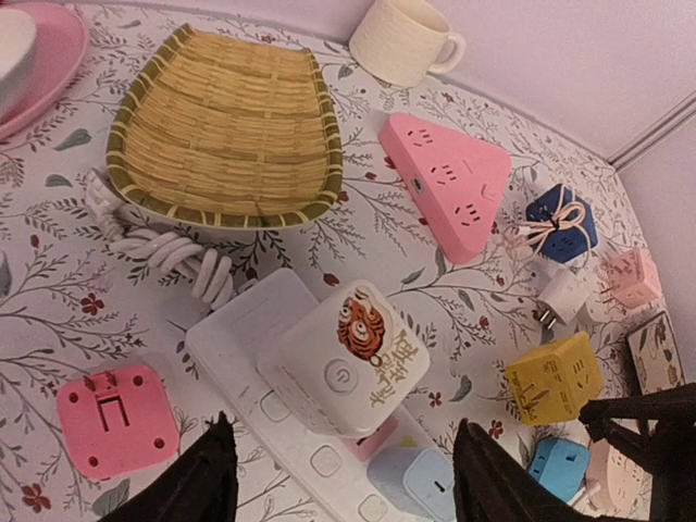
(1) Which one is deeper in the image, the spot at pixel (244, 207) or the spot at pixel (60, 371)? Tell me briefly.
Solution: It's the spot at pixel (244, 207).
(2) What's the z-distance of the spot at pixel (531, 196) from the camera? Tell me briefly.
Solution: Around 424 mm.
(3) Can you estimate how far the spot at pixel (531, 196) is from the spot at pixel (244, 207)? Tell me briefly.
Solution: Roughly 357 mm.
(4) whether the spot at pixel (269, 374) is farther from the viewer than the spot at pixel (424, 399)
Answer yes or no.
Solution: No
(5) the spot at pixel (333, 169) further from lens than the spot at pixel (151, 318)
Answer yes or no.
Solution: Yes
